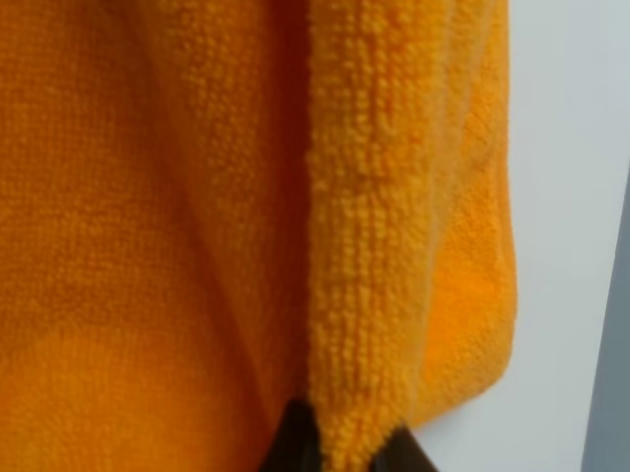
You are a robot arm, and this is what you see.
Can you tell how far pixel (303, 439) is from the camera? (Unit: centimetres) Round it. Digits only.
10
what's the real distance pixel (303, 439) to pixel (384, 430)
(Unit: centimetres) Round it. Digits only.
1
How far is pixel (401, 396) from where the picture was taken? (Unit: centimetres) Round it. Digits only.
10
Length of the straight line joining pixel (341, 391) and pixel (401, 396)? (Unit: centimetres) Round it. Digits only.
1
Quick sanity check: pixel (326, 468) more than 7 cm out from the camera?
yes
